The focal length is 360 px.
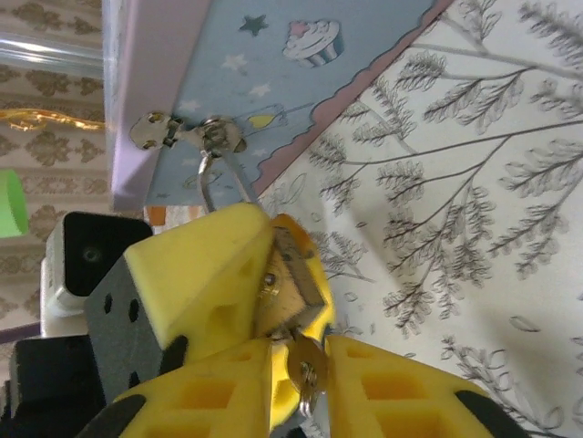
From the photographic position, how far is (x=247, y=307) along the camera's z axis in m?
0.091

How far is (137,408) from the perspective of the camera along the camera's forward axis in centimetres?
6.1

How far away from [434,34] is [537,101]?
0.036 meters

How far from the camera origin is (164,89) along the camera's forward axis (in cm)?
9.9

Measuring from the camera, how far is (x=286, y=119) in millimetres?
130

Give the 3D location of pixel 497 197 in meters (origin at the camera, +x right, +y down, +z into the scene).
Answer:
(0.048, -0.005, 0.083)

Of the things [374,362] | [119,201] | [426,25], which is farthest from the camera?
[119,201]

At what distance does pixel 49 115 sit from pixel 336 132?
411 millimetres

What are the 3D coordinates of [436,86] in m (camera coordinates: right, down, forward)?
(0.039, -0.036, 0.096)

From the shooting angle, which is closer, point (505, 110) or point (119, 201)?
point (505, 110)

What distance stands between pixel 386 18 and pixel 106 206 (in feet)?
2.355

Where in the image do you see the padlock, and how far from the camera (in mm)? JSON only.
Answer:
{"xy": [287, 269], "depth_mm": 89}

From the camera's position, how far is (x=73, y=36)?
2.145 ft

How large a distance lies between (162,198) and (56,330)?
2.79 inches

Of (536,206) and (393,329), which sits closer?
(536,206)

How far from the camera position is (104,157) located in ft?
2.322

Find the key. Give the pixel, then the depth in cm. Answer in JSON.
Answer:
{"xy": [307, 365], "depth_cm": 8.4}

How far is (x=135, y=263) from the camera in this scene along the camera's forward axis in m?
0.092

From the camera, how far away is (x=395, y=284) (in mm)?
112
